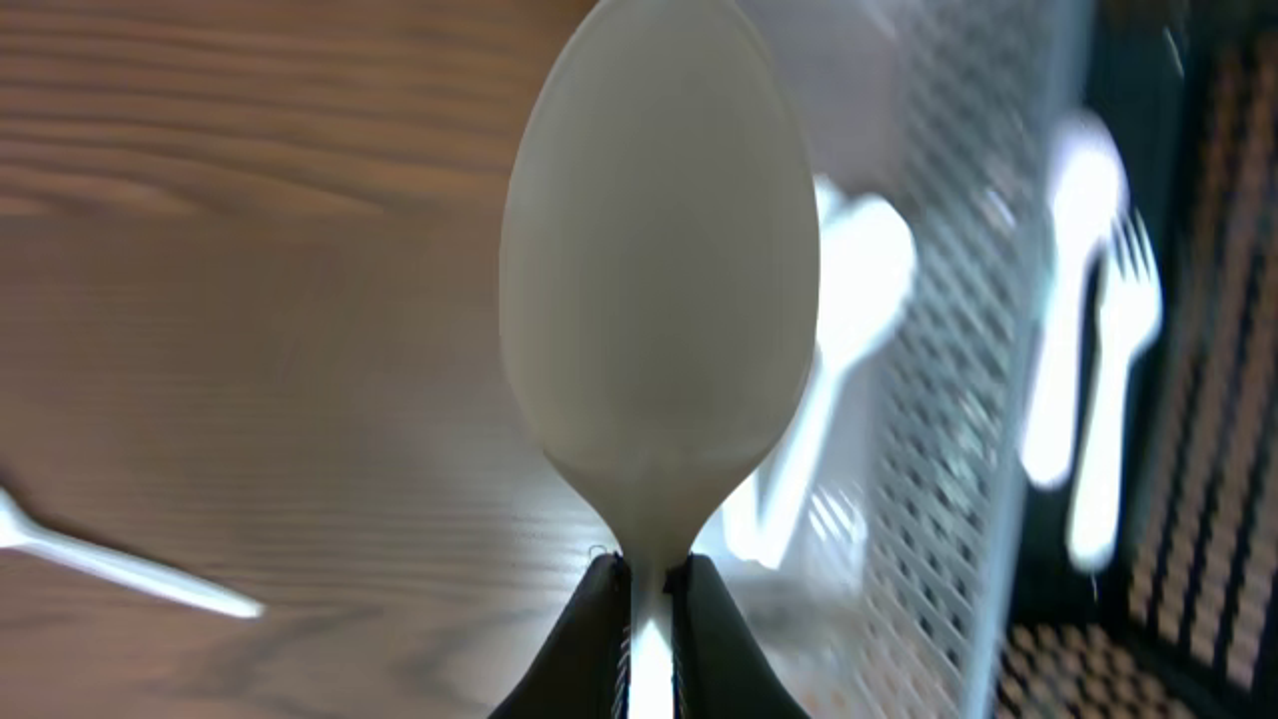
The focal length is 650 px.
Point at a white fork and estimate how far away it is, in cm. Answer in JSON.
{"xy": [1129, 308], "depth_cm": 28.6}
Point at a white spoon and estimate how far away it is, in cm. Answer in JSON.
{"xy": [104, 562], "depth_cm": 29.2}
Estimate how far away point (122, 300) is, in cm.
27.4
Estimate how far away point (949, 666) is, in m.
0.239
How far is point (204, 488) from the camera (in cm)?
28.9
